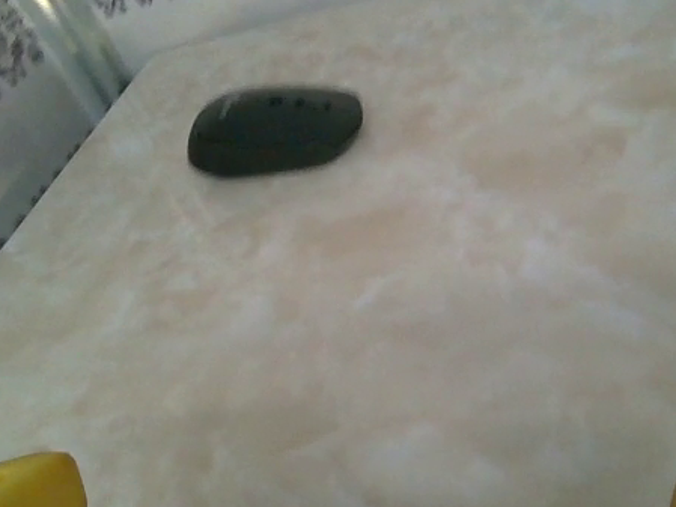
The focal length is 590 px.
depth gap the spot at pixel (161, 209) vs the spot at pixel (39, 446):
0.098 m
the spot at pixel (521, 24) distance from lens:
0.343 m
estimated depth of the spot at pixel (372, 223):
0.254 m
distance camera to the spot at pixel (354, 2):
0.466 m
the spot at pixel (547, 88)/the spot at pixel (491, 21) farther from lens:
The spot at pixel (491, 21)
